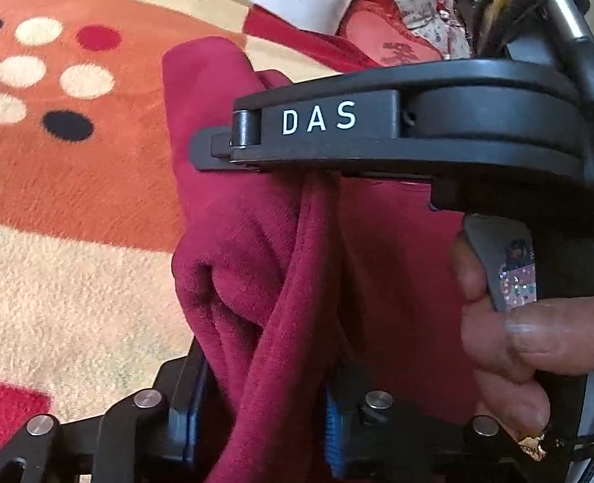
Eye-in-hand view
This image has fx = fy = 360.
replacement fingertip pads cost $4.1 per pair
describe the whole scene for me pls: A maroon piece of fabric is bunched up in the middle of the frame, with black gripper jaws on either side of it at the bottom. A black arm marked DAS extends in from the right, where a person's fingers are also visible. Behind it is an orange and cream patterned fabric, with some clutter along the top edge.
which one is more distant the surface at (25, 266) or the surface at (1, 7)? The surface at (1, 7).
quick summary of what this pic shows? A hand-held gripper with black jaws is at a bunched-up maroon cloth item lying over a colorful patterned fabric.
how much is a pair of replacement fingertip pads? $4.1 per pair
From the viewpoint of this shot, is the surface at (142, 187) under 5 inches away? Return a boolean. False
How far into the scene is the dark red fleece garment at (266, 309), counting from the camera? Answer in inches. 3.7 inches.
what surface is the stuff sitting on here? A soft, fuzzy blanket or similar fabric in orange, cream and red, with a patch of dots.
